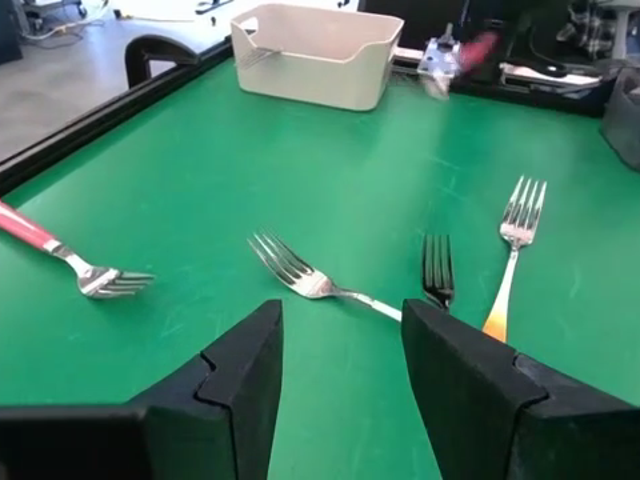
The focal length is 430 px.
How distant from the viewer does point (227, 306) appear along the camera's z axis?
0.889 feet

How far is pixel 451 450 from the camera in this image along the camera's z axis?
0.265 ft

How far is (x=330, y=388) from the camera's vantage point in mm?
231

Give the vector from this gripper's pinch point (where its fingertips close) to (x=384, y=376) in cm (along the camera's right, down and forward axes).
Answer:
(3.0, 5.6, 13.0)

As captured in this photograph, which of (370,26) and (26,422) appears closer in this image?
(26,422)

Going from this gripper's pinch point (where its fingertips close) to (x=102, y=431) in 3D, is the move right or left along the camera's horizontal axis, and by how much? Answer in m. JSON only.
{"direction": "left", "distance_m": 0.024}

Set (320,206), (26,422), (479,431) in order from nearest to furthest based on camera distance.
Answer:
(26,422) → (479,431) → (320,206)

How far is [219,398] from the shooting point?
59mm

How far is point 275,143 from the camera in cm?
44.6

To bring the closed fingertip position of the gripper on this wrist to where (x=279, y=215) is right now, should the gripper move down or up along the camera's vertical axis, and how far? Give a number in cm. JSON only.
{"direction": "up", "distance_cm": 4.0}

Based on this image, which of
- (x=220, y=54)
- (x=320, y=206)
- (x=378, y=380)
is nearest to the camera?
(x=378, y=380)

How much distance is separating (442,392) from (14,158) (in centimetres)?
40.9

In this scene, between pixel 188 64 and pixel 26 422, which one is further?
pixel 188 64

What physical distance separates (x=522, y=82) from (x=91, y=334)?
0.60 m

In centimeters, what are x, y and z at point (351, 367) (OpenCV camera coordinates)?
(1.7, 7.2, 24.3)

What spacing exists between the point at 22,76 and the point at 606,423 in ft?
11.22

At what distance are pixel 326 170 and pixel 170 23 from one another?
3.80 meters

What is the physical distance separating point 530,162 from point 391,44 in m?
0.20

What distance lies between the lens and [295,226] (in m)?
0.34

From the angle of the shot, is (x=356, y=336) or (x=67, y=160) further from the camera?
(x=67, y=160)

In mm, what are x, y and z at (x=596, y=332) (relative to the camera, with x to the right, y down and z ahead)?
(175, 59, 277)

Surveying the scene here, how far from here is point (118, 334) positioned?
247 millimetres

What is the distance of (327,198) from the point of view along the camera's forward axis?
373mm

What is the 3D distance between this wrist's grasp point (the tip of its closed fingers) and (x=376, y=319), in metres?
0.17

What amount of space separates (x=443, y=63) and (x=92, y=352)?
0.59m

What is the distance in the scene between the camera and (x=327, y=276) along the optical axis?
29.2 cm

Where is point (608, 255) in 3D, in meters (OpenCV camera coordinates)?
(0.223, 0.012, 0.340)
